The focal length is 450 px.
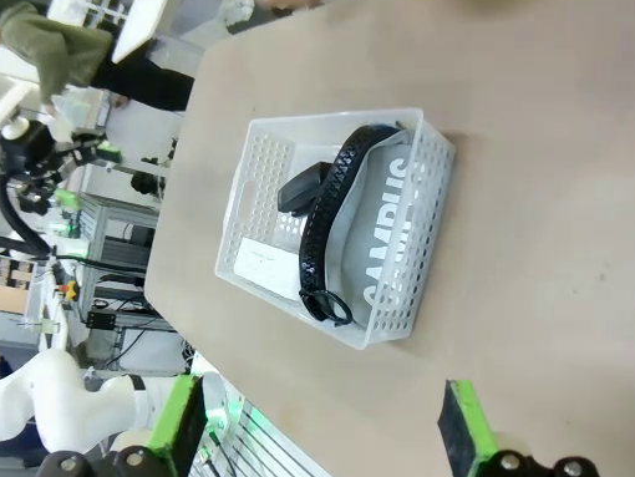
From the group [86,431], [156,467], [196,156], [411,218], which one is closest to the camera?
[156,467]

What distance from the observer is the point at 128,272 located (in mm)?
2209

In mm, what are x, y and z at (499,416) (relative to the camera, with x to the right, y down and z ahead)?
(155, 148, 338)

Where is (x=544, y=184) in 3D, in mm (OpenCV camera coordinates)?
(192, -46, 346)

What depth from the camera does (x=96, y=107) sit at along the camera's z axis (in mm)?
1959

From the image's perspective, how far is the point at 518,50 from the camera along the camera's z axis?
1.235 ft

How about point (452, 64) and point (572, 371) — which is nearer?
point (572, 371)

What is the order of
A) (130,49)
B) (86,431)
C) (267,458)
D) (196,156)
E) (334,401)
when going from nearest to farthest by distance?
(334,401)
(86,431)
(267,458)
(196,156)
(130,49)

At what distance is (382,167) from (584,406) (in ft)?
0.91

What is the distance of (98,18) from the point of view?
4213mm

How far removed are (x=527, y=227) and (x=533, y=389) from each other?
0.13m

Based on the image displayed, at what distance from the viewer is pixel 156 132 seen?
4.45 meters

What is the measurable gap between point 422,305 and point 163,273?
642 mm

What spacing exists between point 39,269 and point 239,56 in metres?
2.61

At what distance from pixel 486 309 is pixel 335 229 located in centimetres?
15.3

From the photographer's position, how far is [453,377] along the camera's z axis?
380mm

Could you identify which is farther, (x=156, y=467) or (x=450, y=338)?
(x=450, y=338)

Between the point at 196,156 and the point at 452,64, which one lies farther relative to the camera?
the point at 196,156

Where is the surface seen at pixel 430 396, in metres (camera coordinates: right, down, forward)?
(0.107, 0.147, 0.395)

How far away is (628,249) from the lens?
28.4 centimetres

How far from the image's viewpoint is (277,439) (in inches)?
29.56

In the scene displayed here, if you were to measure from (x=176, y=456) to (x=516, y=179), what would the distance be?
35.4cm

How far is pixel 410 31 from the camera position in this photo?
487 mm
